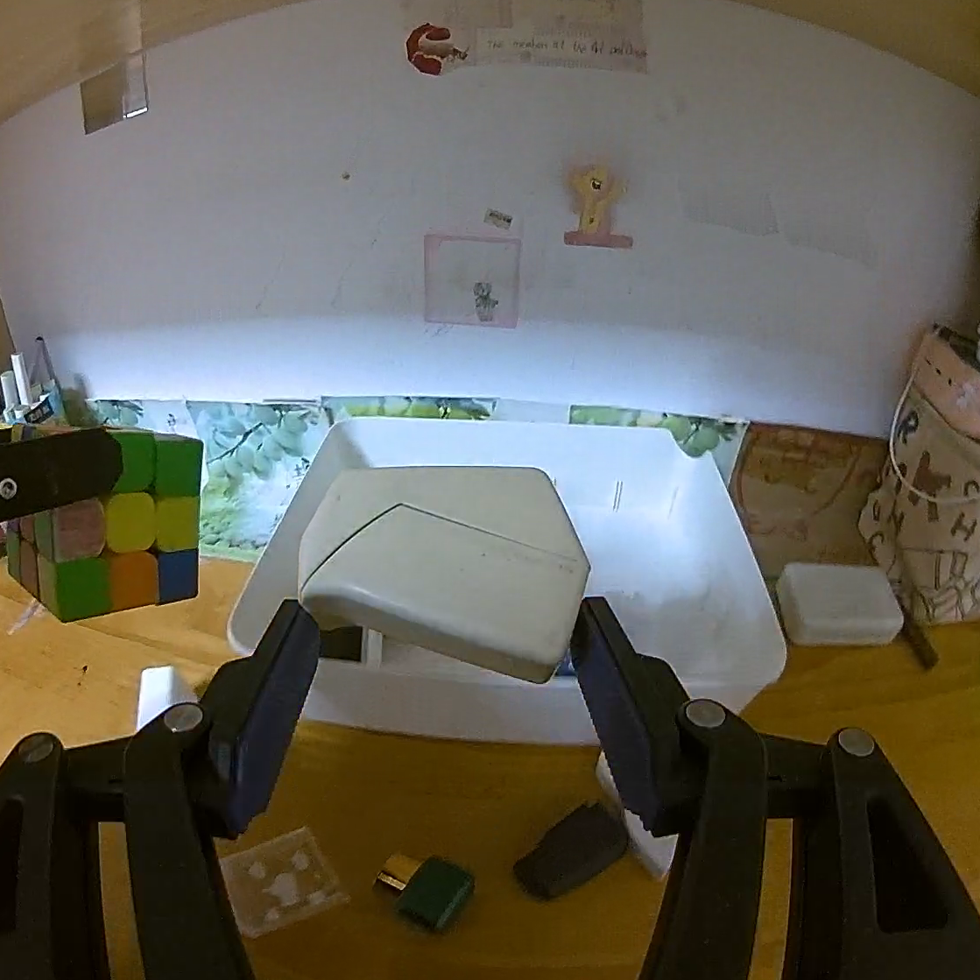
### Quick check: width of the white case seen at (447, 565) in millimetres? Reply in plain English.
A gripper closing on the white case seen at (447, 565) needs an opening of about 42 millimeters.

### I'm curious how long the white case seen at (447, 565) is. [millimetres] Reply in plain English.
Based on the photo, the length of the white case seen at (447, 565) is estimated at 61 millimeters.

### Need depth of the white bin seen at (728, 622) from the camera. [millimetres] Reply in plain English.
Relative to the camera, the white bin seen at (728, 622) sits at a depth of 317 millimeters.

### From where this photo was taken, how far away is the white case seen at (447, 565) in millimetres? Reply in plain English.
In this image, the depth of the white case seen at (447, 565) is roughly 109 millimeters.

